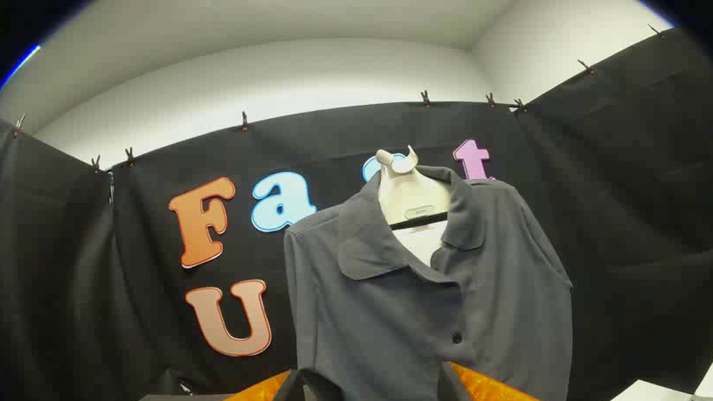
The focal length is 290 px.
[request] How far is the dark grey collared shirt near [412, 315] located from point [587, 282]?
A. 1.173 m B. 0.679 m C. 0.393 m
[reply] A.
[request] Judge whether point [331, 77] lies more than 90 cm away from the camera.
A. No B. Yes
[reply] B.
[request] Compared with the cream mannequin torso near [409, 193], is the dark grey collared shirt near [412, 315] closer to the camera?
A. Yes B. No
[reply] A.
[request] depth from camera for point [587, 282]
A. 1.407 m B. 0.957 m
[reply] B.
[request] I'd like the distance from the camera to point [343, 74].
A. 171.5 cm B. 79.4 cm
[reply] A.
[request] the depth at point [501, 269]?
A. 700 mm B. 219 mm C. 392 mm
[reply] C.
